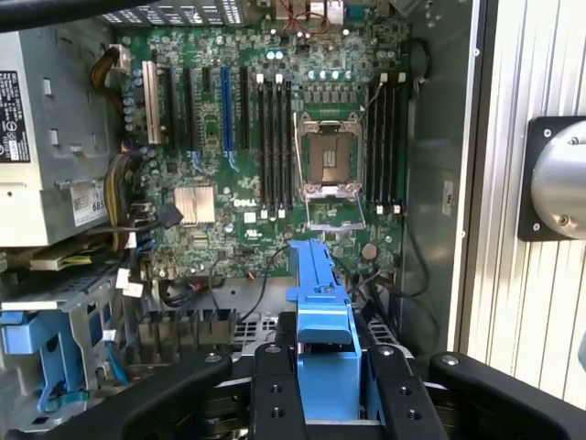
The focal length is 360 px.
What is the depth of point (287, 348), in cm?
10.9
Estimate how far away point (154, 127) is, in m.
0.396
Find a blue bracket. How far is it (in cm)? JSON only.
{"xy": [320, 312], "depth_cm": 12.2}
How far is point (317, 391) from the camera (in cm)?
11.2
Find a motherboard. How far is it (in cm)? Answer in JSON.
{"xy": [274, 137], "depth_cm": 41.7}
